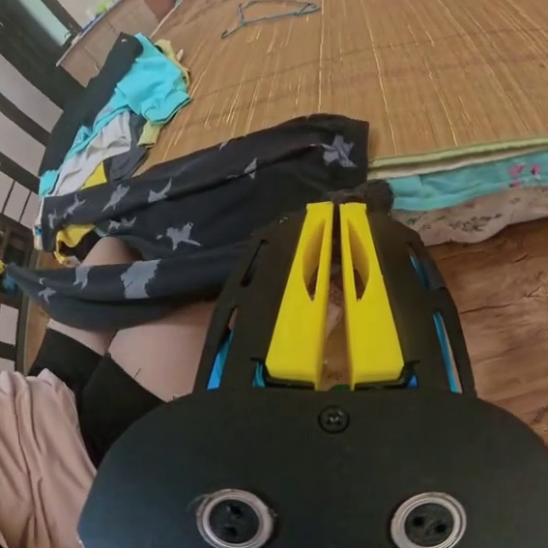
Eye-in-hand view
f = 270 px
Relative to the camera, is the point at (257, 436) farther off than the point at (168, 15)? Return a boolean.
False
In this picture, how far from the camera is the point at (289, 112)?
I'd estimate 37.5 cm.
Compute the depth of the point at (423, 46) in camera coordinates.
29.1 cm.
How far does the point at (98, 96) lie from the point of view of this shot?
Somewhere near 60.1 cm.
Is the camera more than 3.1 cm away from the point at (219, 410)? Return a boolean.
True
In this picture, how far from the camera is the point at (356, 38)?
The point at (356, 38) sits about 36.2 cm away.
